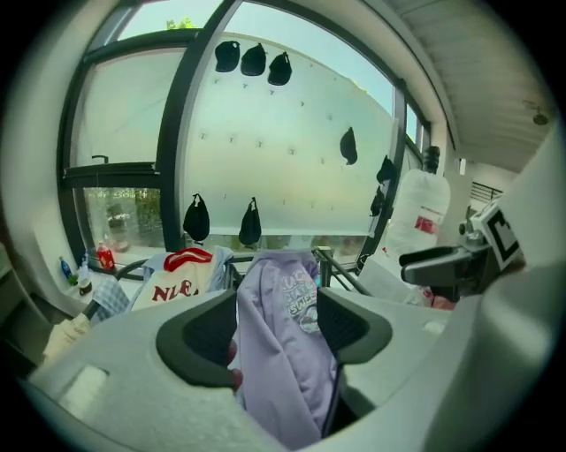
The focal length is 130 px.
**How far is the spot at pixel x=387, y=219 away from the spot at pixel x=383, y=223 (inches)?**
2.8 inches

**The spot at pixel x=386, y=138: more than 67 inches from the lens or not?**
no

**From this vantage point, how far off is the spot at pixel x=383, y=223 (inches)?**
44.7 inches

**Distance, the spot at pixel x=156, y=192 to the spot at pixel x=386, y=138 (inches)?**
69.5 inches

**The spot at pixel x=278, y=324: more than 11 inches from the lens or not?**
no

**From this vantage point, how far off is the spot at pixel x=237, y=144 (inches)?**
24.6 inches

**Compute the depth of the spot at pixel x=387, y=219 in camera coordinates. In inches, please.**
44.5 inches

